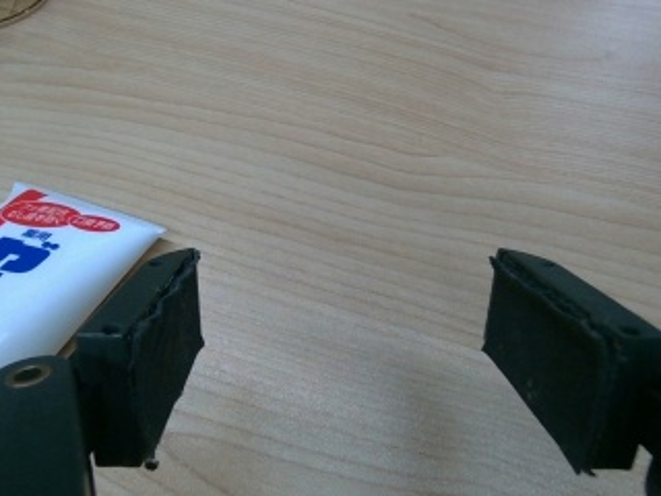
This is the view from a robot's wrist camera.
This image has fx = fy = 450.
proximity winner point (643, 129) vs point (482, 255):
Point (482, 255)
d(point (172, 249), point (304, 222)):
47 mm
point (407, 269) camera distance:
152 mm
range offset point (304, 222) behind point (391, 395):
32 mm
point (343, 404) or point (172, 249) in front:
Point (343, 404)
